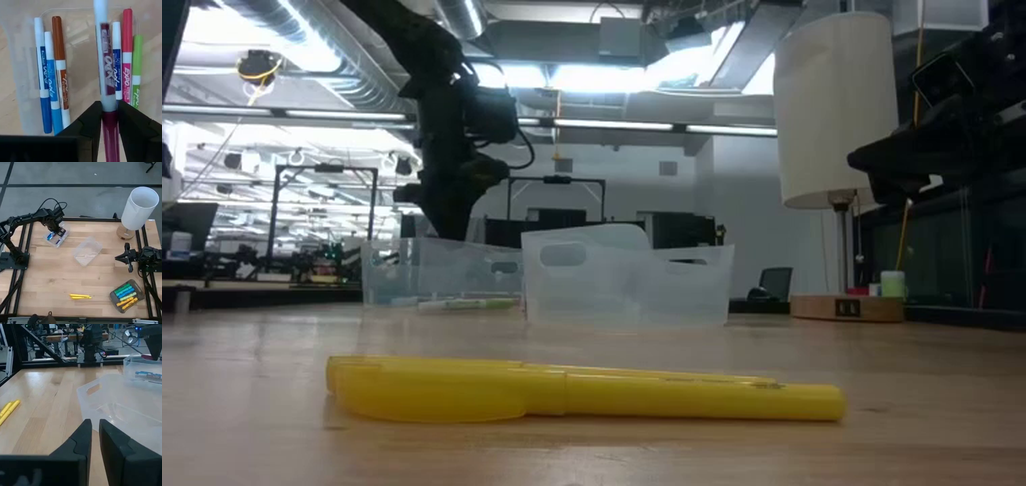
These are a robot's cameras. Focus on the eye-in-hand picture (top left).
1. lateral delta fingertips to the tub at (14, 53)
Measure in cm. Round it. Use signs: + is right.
-10
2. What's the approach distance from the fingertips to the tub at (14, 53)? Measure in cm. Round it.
8
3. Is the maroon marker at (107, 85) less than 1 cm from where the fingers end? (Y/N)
N.
